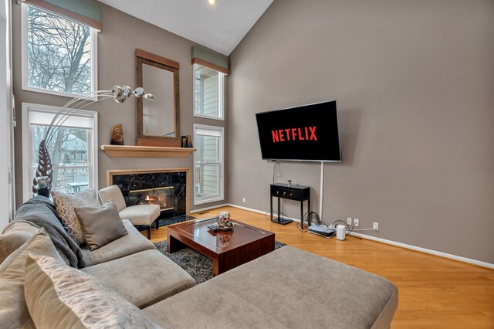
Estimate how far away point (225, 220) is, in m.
2.854
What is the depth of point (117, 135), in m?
3.814
